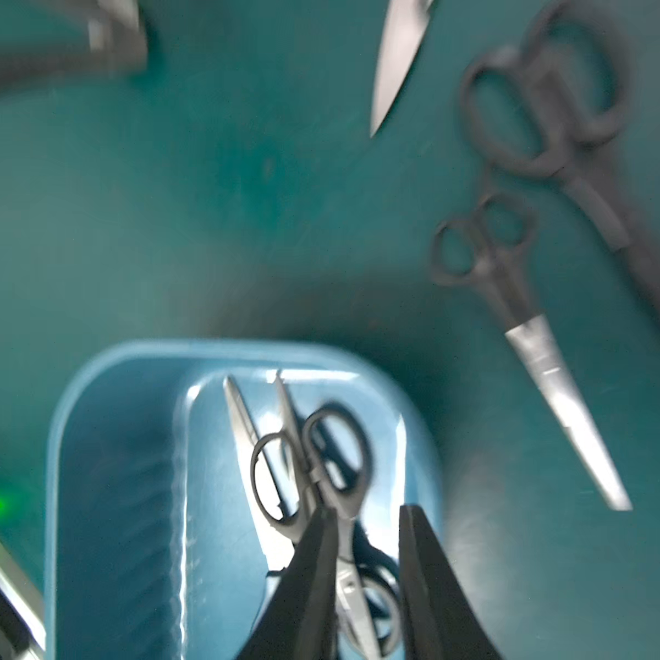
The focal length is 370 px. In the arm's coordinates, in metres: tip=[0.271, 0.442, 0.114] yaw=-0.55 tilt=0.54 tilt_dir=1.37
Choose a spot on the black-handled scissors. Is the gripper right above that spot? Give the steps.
Black-handled scissors: at (575, 161)
Going straight down, the gripper lands at: (391, 436)
Error right in the image ≈ 0.086 m
Error up in the image ≈ 0.127 m
Image right, in the arm's axes = (cos(yaw), sin(yaw)) = (cos(-0.55), sin(-0.55)) = (0.853, -0.523)
Image up, in the arm's axes = (-sin(yaw), cos(yaw)) = (0.523, 0.853)
Move = error right × image right + error up × image up = 0.086 × (0.853, -0.523) + 0.127 × (0.523, 0.853) = (0.140, 0.063) m
New position = tip + move = (0.271, 0.442) + (0.140, 0.063) = (0.411, 0.505) m
Distance to move = √(0.140² + 0.063²) = 0.154 m
Lined up (within 0.02 m)? 0.154 ≥ 0.02, so no
